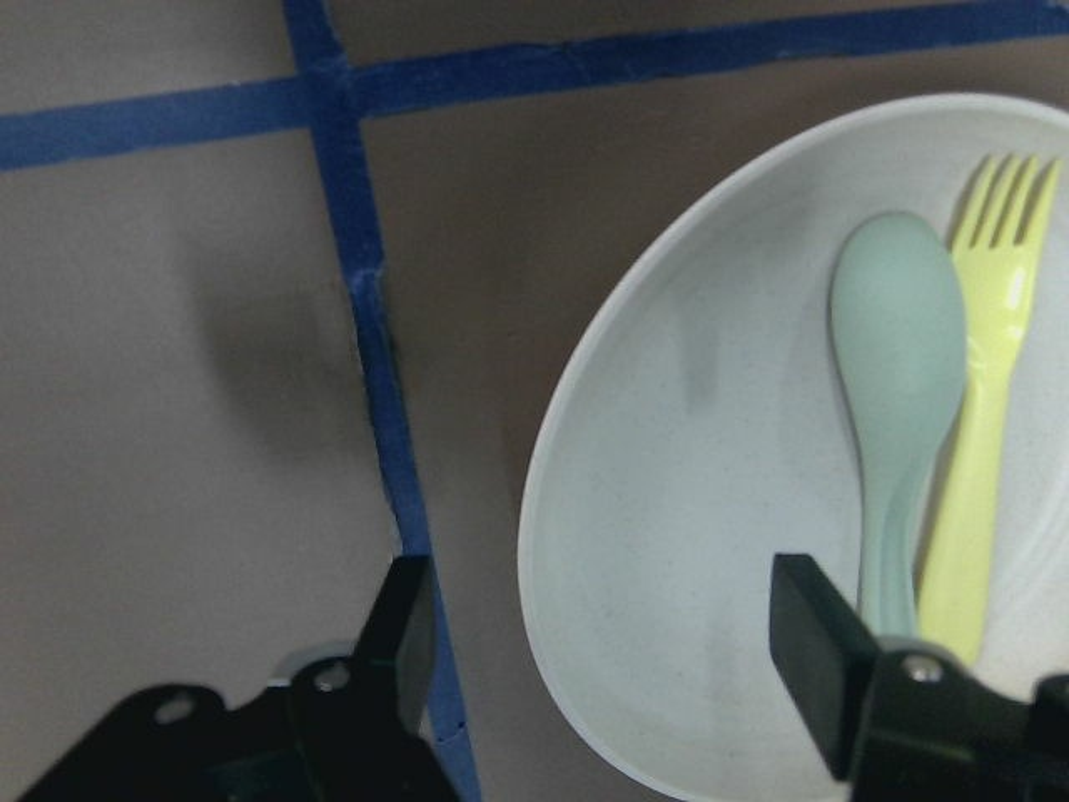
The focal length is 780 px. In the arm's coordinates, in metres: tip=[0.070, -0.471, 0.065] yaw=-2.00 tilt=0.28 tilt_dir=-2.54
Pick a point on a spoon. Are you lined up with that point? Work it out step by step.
Spoon: at (896, 293)
Where the gripper would land: (561, 504)
Error right in the picture ≈ 0.087 m
Error up in the picture ≈ 0.048 m
Picture right, in the arm's axes = (cos(yaw), sin(yaw)) = (cos(-2.00), sin(-2.00)) = (-0.416, -0.909)
Picture up, in the arm's axes = (-sin(yaw), cos(yaw)) = (0.909, -0.416)
Move = error right × picture right + error up × picture up = 0.087 × (-0.416, -0.909) + 0.048 × (0.909, -0.416) = (0.007, -0.099) m
Target = tip + move = (0.070, -0.471) + (0.007, -0.099) = (0.077, -0.570) m
Length of the move = √(0.007² + (-0.099)²) = 0.099 m
Lined up (within 0.02 m)? 0.099 ≥ 0.02, so no
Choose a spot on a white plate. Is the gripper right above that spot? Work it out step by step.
White plate: at (695, 458)
Where the gripper would land: (561, 504)
Error right in the picture ≈ 0.040 m
Error up in the picture ≈ 0.003 m
Picture right, in the arm's axes = (cos(yaw), sin(yaw)) = (cos(-2.00), sin(-2.00)) = (-0.416, -0.909)
Picture up, in the arm's axes = (-sin(yaw), cos(yaw)) = (0.909, -0.416)
Move = error right × picture right + error up × picture up = 0.040 × (-0.416, -0.909) + 0.003 × (0.909, -0.416) = (-0.014, -0.038) m
Target = tip + move = (0.070, -0.471) + (-0.014, -0.038) = (0.056, -0.509) m
Length of the move = √((-0.014)² + (-0.038)²) = 0.040 m
Lined up (within 0.02 m)? 0.040 ≥ 0.02, so no
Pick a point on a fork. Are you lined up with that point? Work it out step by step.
Fork: at (999, 234)
Where the gripper would land: (561, 504)
Error right in the picture ≈ 0.116 m
Error up in the picture ≈ 0.061 m
Picture right, in the arm's axes = (cos(yaw), sin(yaw)) = (cos(-2.00), sin(-2.00)) = (-0.416, -0.909)
Picture up, in the arm's axes = (-sin(yaw), cos(yaw)) = (0.909, -0.416)
Move = error right × picture right + error up × picture up = 0.116 × (-0.416, -0.909) + 0.061 × (0.909, -0.416) = (0.007, -0.131) m
Target = tip + move = (0.070, -0.471) + (0.007, -0.131) = (0.077, -0.602) m
Length of the move = √(0.007² + (-0.131)²) = 0.131 m
Lined up (within 0.02 m)? 0.131 ≥ 0.02, so no
